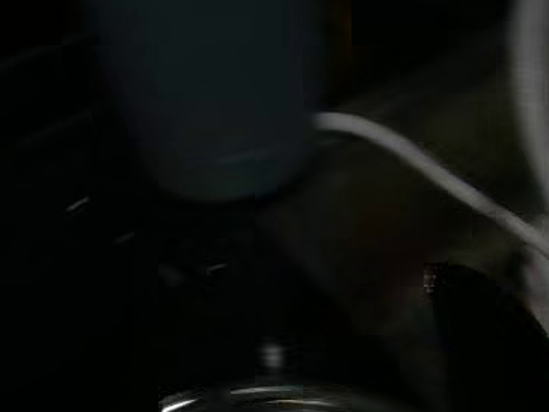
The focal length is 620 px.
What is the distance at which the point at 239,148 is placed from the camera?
30.5cm

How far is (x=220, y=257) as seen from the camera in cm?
33.1

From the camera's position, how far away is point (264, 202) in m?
0.36

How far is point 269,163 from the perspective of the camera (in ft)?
1.02

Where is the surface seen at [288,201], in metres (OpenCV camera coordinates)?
(0.008, -0.003, 0.358)

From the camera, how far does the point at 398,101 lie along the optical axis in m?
0.41

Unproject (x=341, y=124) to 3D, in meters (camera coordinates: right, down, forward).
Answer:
(0.037, -0.045, 0.341)

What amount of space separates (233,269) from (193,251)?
27mm

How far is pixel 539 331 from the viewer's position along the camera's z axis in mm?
86

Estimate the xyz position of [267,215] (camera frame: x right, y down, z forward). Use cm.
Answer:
(-0.4, 0.5, 35.3)

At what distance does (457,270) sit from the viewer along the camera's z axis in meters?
0.10

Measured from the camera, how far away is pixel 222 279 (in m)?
0.32

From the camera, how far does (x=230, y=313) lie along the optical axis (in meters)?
0.30
